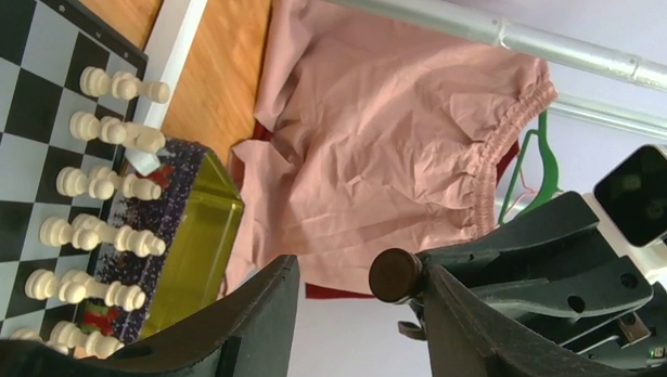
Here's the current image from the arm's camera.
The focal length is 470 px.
the point at <370, 375> vs the point at <11, 137> farther	The point at <370, 375>
camera-to-point at <356, 183> distance	69.2 cm
the point at <89, 98> depth value	28.1 cm
proximity winner the point at <187, 0> vs the point at <226, 4>	The point at <187, 0>
